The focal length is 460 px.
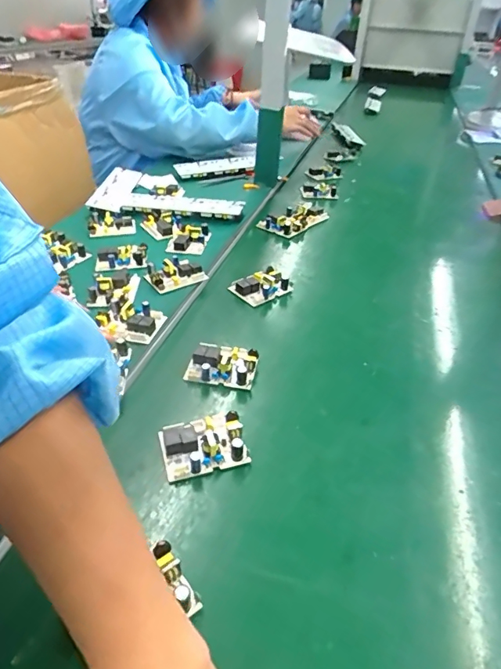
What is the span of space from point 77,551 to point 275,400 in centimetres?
33.0

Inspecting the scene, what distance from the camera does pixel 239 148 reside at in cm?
122.8

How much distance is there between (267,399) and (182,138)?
913 millimetres

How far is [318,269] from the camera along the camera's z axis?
2.672 feet

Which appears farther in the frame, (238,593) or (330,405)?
(330,405)

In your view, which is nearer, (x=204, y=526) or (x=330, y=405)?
(x=204, y=526)

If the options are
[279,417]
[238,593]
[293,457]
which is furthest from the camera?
[279,417]

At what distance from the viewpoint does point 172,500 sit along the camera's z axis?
0.418 m

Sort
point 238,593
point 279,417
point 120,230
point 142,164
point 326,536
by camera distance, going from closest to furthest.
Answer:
point 238,593, point 326,536, point 279,417, point 120,230, point 142,164

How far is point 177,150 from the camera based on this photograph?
1.221 m

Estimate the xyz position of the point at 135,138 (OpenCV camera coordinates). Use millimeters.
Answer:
(-326, -554, 1296)

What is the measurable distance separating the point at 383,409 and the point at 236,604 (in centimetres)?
26.4

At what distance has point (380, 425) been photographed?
0.501 m

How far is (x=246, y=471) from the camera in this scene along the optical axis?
0.448 m

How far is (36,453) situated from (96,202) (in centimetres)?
78.5

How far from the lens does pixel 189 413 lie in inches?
20.04

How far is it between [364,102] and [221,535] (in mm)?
2253

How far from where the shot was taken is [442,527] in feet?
1.331

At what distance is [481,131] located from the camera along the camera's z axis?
1564mm

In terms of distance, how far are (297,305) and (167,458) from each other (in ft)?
1.153

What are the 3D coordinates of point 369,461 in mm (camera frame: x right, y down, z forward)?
(120, 127, 461)

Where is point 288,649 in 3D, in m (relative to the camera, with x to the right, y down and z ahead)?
(0.027, 0.222, 0.323)

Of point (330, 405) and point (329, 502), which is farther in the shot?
point (330, 405)
